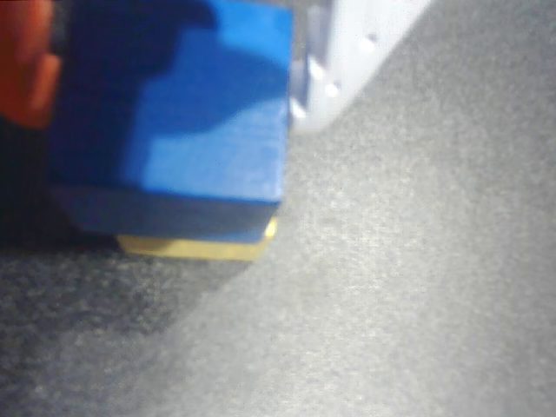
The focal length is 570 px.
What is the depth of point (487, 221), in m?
0.142
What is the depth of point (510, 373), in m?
0.134
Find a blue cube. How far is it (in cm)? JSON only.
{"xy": [173, 113], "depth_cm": 7.5}
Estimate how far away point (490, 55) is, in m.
0.154
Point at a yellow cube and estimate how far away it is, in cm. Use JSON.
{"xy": [199, 247], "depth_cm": 11.4}
